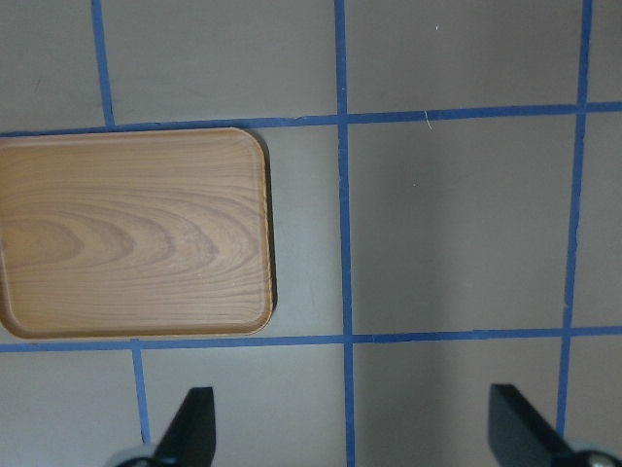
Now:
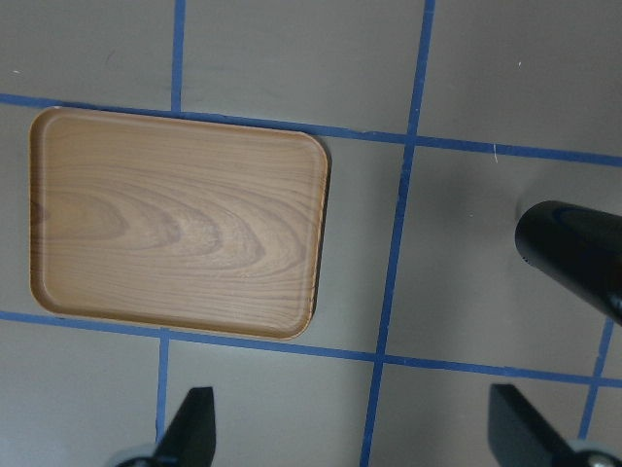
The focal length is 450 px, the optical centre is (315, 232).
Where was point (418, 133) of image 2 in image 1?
[348, 111]
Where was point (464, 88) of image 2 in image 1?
[386, 60]
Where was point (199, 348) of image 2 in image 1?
[171, 354]
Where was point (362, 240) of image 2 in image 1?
[312, 225]
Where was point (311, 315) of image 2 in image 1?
[273, 306]
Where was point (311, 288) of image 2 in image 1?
[268, 279]
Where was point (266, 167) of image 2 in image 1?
[206, 167]
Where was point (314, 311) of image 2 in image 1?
[276, 302]
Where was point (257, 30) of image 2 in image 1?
[174, 34]
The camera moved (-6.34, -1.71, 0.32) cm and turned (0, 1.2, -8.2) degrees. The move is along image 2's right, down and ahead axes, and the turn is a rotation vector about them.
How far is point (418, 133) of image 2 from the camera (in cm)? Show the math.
In image 1: (348, 111)
Lens distortion: small
Corrected for the turn = (348, 111) rotated by (0, -1.2, 8.2) degrees = (355, 116)
Shift in x = 355 - 418 = -63 px
Pixels from centre = 355 - 315 = 40 px
Depth = (focal length · move right - pixels from centre · move ahead) / shift = (450 · (-6.34) - 40 · 0.32) / (-63) = (-2853 - 12.8) / (-63) = -2865.8 / (-63) = 45.5 cm
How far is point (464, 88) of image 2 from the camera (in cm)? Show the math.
In image 1: (386, 60)
Lens distortion: small
Corrected for the turn = (386, 60) rotated by (0, -1.2, 8.2) degrees = (400, 72)
Shift in x = 400 - 464 = -64 px
Pixels from centre = 400 - 315 = 85 px
Depth = (focal length · move right - pixels from centre · move ahead) / shift = (450 · (-6.34) - 85 · 0.32) / (-64) = (-2853 - 27.2) / (-64) = -2880.2 / (-64) = 45.0 cm
